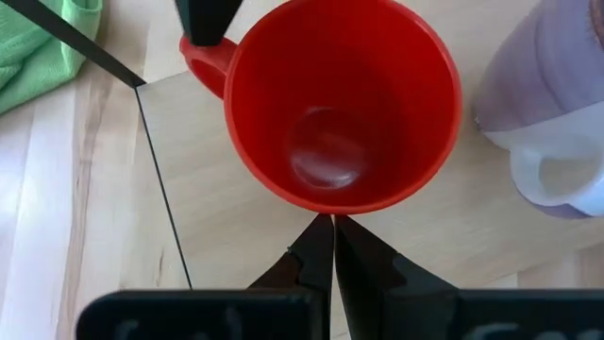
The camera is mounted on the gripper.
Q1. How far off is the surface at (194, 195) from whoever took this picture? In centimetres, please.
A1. 19.9 cm

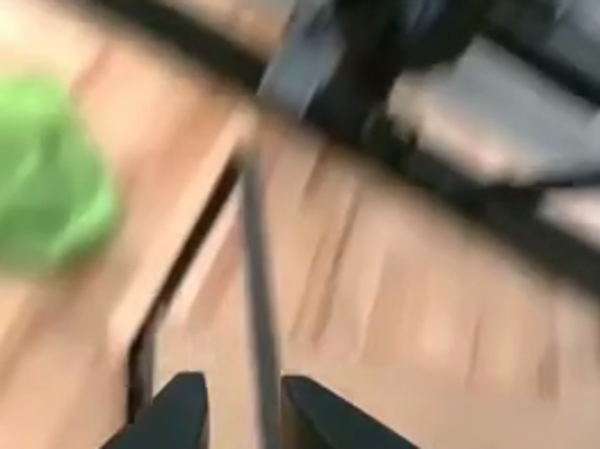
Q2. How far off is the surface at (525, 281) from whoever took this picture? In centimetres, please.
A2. 72.5 cm

